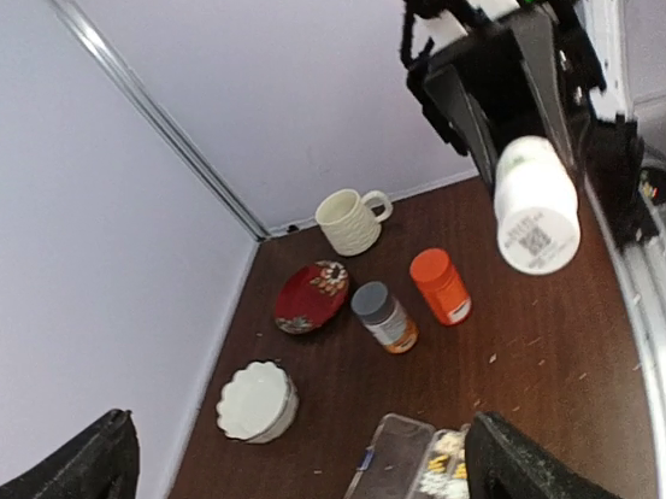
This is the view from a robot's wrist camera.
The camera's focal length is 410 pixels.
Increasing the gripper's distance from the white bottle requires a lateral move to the left.
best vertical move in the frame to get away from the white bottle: down
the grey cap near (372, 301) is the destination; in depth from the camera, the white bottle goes farther
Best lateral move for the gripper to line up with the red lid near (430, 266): right.
